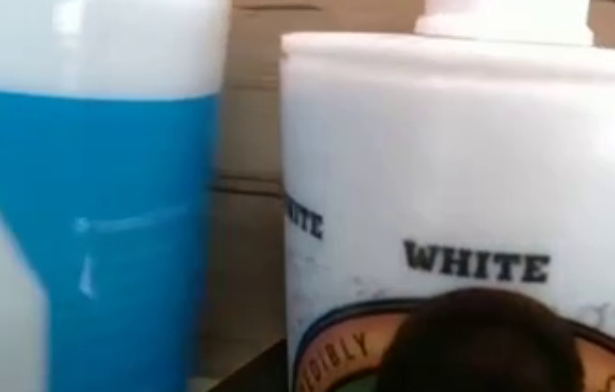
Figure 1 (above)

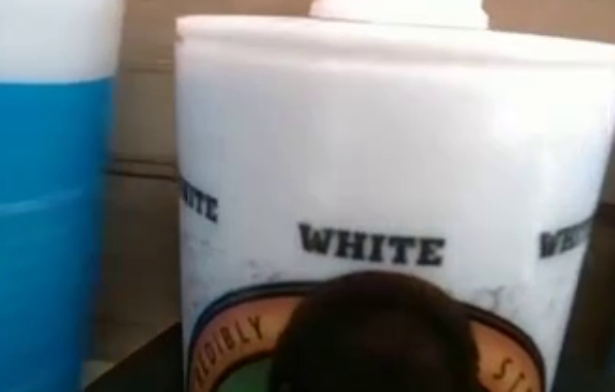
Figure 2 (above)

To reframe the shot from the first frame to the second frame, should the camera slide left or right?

right

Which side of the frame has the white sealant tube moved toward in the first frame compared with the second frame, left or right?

right

